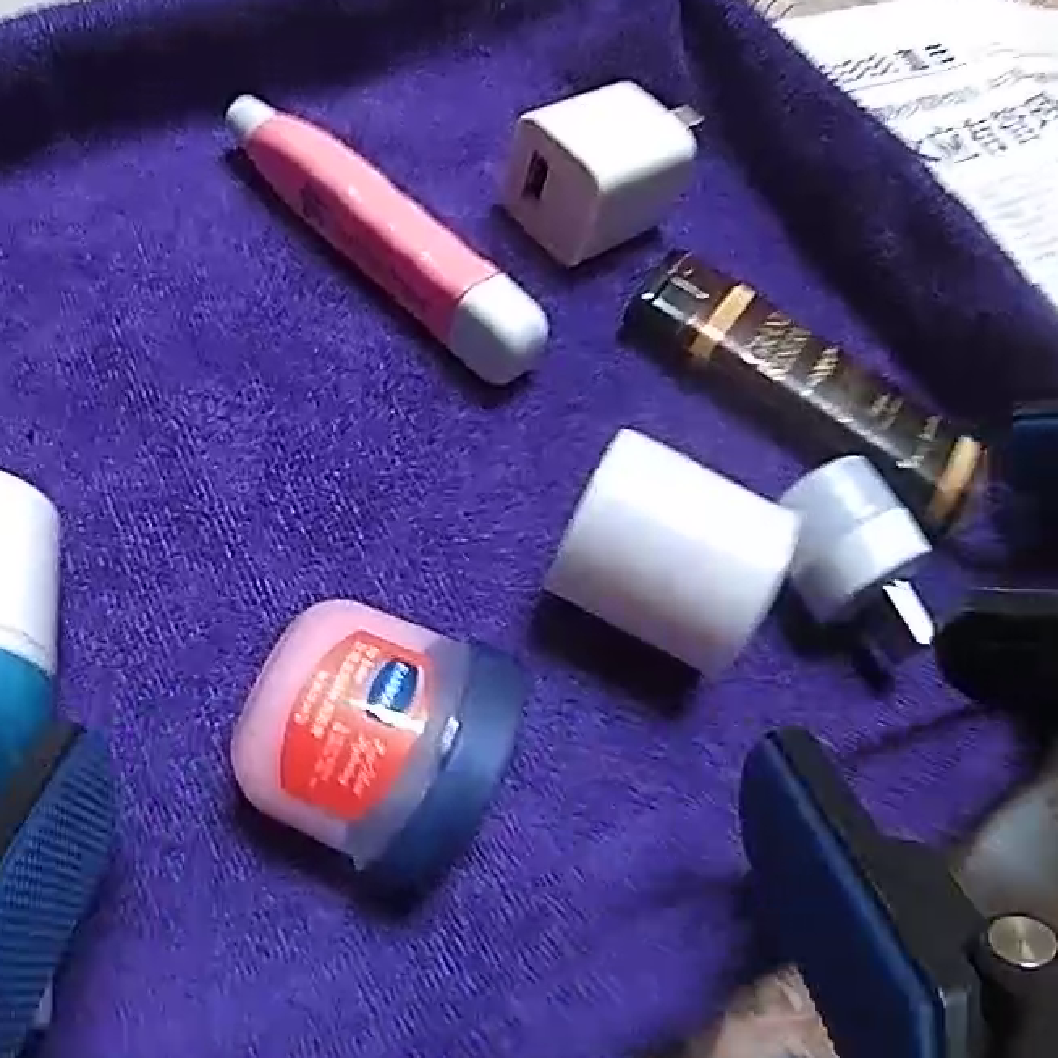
The span of the red label at (x=358, y=715) along its longest direction is 2.4 cm.
To grasp the red label at (x=358, y=715), the gripper must open about 1.6 cm.
Of the purple towel and the white roll at (x=672, y=549), the one in front from the camera's view is the white roll.
From the pink pen at (x=457, y=293) to the white roll at (x=672, y=549) it is 6.2 cm.
